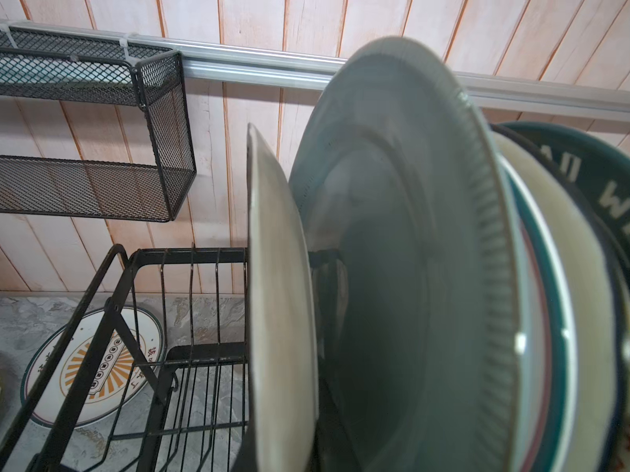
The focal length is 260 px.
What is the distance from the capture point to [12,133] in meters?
0.325

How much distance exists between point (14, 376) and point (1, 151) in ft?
0.990

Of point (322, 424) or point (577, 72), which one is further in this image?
point (577, 72)

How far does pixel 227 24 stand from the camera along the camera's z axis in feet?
1.004

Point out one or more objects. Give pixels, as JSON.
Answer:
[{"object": "cream plate", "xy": [278, 286]}]

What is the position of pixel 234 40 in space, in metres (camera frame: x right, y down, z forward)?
(-0.097, -0.218, 0.315)

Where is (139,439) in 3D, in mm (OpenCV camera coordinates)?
(-228, 247, 319)

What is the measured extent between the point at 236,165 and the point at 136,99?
0.204 m

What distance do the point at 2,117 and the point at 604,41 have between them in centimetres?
77.6

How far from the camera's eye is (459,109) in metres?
0.064

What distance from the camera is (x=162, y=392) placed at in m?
0.319

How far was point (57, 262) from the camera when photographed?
441 millimetres

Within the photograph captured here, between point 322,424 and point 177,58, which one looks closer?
point 322,424

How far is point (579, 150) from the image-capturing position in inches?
4.31

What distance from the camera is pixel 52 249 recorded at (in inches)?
16.80

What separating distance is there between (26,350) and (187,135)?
41.3 centimetres

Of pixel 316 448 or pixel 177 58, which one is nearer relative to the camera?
pixel 316 448

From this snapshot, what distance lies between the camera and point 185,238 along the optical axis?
0.453m
